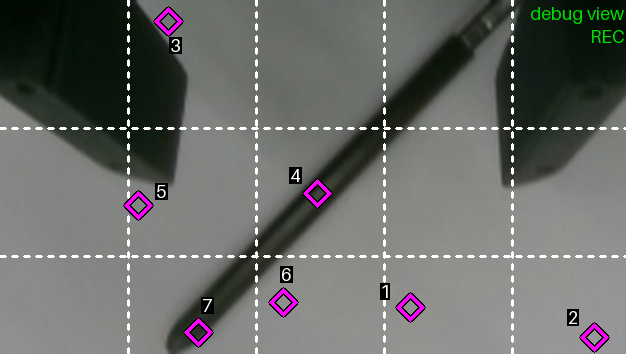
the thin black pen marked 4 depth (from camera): 0.138 m.
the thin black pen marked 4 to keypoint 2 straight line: 0.080 m.
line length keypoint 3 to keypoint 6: 0.078 m.
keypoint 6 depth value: 0.143 m.
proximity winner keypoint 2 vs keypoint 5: Keypoint 2.
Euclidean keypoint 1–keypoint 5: 0.075 m.
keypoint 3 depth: 0.144 m.
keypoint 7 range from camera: 0.146 m.
